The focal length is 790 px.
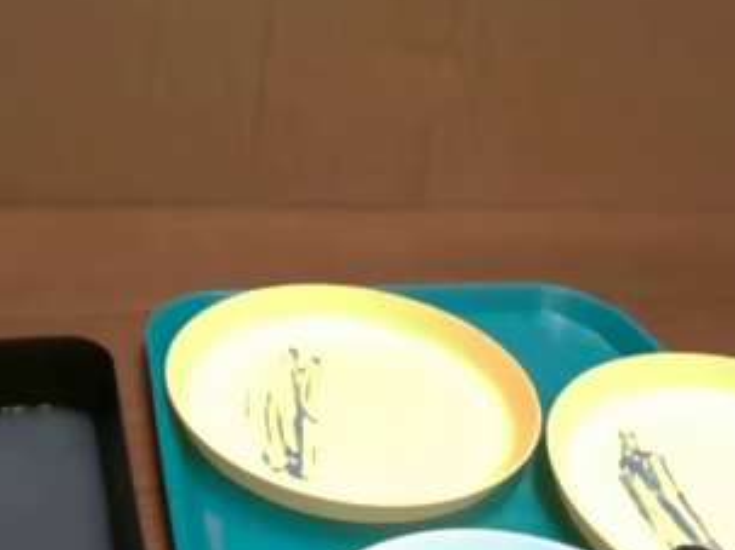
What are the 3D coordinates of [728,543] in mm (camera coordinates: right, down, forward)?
(156, 118, 359)

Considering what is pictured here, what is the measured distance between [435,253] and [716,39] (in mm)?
325

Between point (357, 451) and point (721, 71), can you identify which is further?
point (721, 71)

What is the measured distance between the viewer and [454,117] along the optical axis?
668mm

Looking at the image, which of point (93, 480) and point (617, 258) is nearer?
point (93, 480)

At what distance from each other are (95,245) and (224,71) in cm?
16.4

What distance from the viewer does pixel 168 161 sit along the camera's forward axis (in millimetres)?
603

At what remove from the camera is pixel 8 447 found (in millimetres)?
333

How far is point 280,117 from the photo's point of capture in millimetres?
618

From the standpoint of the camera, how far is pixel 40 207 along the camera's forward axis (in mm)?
572

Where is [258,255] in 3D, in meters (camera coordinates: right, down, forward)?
(-0.079, -0.014, 0.557)

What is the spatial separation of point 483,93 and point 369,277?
21.0 cm

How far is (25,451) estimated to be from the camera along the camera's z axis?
0.332m

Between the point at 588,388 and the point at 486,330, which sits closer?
the point at 588,388

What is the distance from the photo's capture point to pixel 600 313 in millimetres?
530

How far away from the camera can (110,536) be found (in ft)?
0.986

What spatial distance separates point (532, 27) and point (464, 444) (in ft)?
1.283

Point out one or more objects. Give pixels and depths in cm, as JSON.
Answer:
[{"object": "back plate", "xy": [340, 398], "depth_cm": 41.2}]
